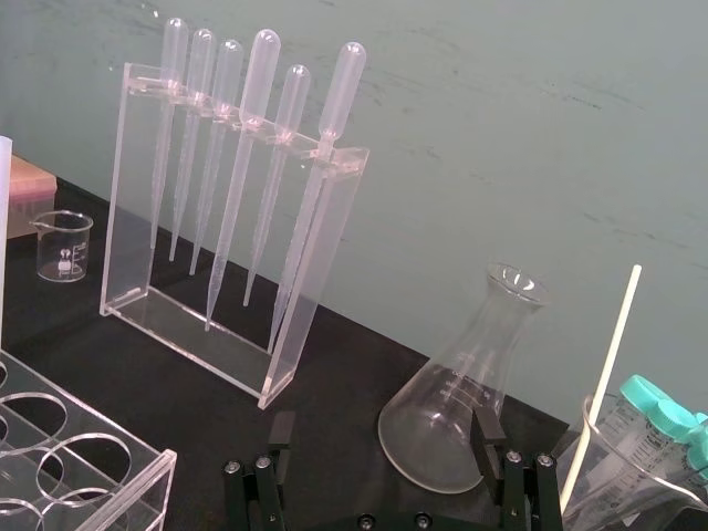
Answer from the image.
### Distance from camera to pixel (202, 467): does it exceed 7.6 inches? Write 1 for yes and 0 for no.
1

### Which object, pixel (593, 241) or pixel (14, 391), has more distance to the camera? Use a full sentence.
Depth comparison of pixel (593, 241) and pixel (14, 391): the farther is pixel (593, 241).

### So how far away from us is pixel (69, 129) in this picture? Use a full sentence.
Looking through the camera, pixel (69, 129) is about 32.7 inches away.

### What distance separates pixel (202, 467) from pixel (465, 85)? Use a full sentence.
The real-world distance between pixel (202, 467) and pixel (465, 85) is approximately 21.4 inches.

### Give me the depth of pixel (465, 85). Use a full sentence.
From the viewpoint of this photo, pixel (465, 85) is 22.9 inches away.

